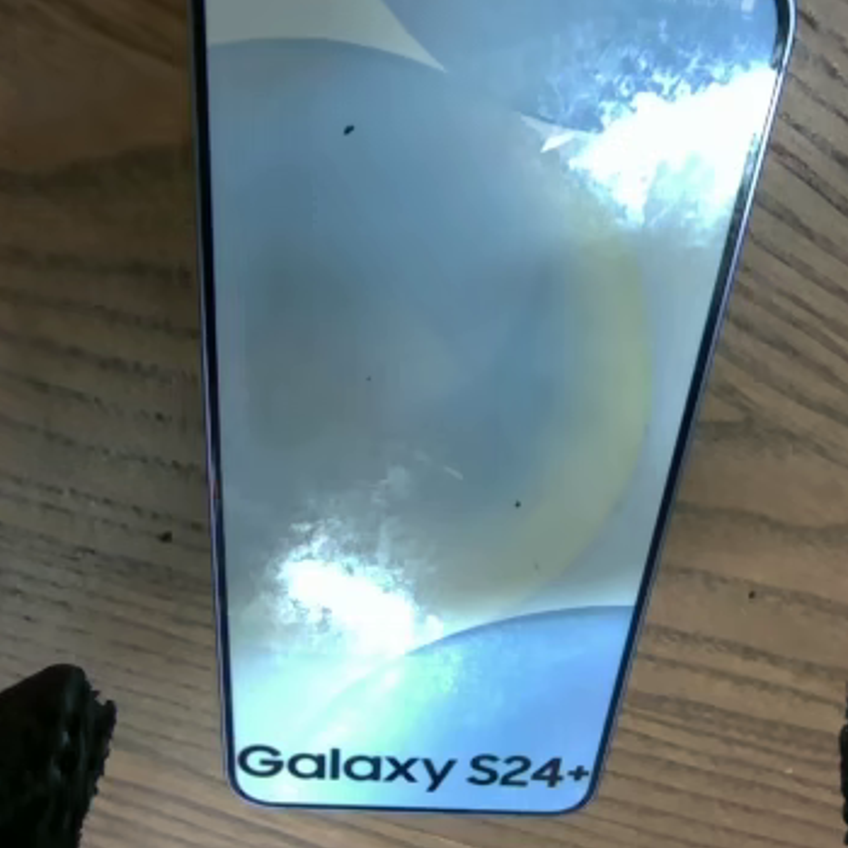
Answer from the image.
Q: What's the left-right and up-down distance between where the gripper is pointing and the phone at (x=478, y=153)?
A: 0.0 cm to the right, 6.0 cm up.
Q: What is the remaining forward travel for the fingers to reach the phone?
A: Roughly 3.8 cm.
